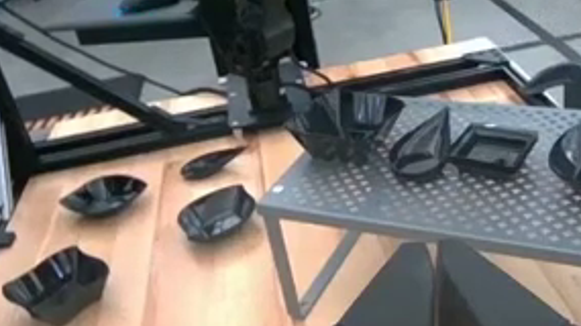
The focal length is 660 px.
* **straight-line distance the spot at (54,302) to the spot at (29,188) (inches):** 12.4
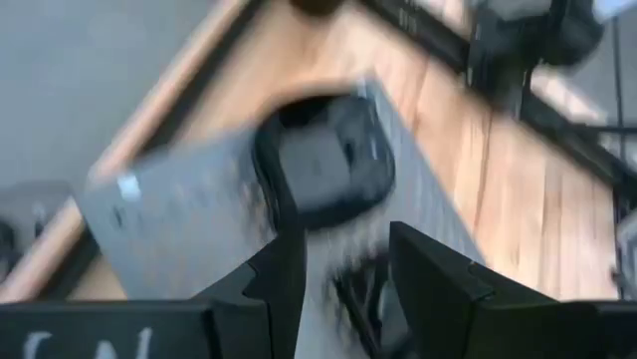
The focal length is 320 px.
* **straight-line distance the spot at (79,76) to the spot at (146,268) (inches):** 46.4
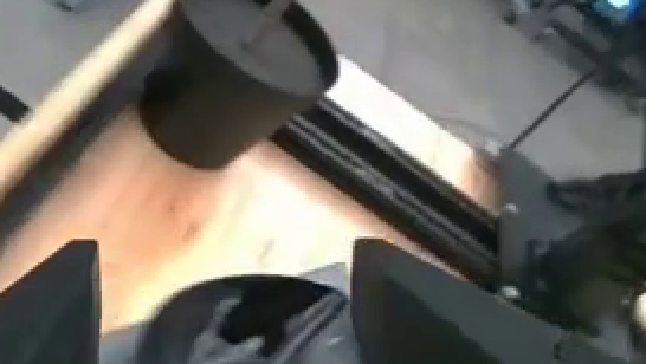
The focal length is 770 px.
* **straight-line distance the spot at (524,53) to the spot at (538,265) (inches):** 120.6
